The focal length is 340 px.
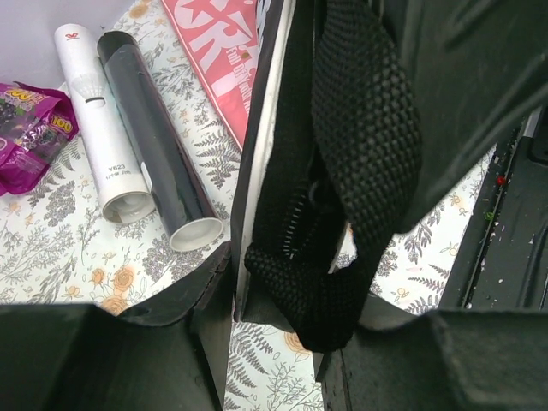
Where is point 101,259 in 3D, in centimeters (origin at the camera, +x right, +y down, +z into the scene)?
(-23.3, 6.9, 44.5)

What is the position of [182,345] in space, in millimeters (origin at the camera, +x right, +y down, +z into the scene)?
(-18, 27, 65)

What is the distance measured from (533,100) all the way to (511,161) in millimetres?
411

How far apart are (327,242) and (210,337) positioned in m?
0.04

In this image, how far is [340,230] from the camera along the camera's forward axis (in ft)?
0.33

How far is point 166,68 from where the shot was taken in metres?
0.57

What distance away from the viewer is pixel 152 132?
1.437 ft

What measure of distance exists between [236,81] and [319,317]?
47.2 centimetres

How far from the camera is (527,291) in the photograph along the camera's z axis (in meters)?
0.34

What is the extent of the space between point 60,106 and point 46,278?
267 mm

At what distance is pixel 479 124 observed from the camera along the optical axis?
0.06 metres

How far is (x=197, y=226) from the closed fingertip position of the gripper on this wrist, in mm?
248

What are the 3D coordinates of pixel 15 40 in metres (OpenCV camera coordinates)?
(-0.424, -0.275, 0.541)

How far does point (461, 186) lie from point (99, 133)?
471 mm

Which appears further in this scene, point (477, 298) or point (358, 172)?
point (477, 298)

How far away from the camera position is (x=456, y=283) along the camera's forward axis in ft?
1.16

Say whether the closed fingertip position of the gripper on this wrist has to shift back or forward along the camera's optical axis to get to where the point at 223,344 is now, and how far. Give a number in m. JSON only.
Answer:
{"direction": "back", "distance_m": 0.036}

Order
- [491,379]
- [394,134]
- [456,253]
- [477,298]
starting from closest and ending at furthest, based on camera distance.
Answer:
[491,379]
[394,134]
[477,298]
[456,253]

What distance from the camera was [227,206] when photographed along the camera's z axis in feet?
1.45

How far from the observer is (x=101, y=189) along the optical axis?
1.359ft

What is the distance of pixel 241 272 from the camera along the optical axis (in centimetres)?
11.0

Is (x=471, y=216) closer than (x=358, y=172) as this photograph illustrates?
No

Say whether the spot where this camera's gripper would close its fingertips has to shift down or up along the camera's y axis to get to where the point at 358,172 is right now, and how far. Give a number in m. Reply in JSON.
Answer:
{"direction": "up", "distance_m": 0.026}

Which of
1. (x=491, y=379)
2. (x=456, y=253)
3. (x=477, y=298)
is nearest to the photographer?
(x=491, y=379)

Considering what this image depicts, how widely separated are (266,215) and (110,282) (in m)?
0.40

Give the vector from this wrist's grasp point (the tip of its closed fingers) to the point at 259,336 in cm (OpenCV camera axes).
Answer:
(-1.6, 12.2, 21.9)

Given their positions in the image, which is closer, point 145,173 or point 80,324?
point 80,324
